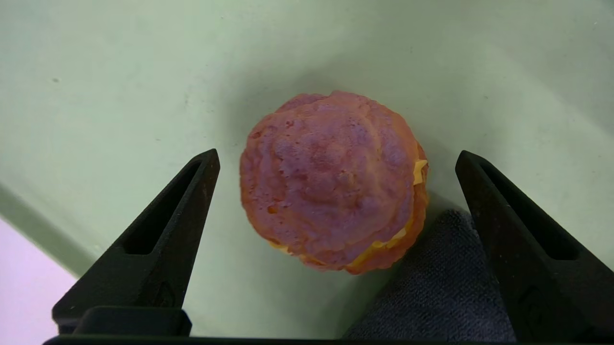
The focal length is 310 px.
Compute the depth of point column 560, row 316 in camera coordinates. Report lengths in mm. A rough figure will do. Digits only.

65

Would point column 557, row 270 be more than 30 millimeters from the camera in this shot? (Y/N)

Y.

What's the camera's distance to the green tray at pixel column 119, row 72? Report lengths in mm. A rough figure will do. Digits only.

164

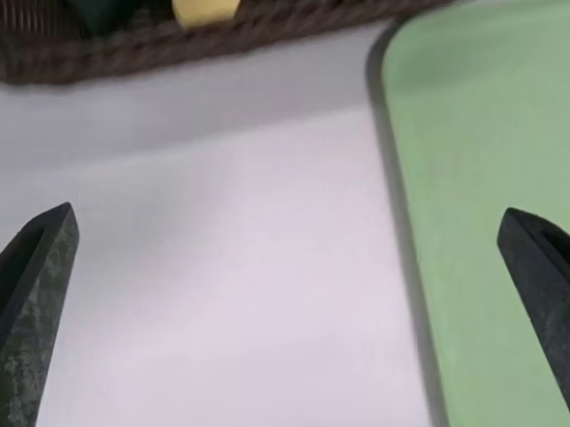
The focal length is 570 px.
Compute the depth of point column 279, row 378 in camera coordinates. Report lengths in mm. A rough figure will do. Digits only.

324

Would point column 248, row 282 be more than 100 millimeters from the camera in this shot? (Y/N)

Y.

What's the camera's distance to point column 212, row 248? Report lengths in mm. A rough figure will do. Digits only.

338

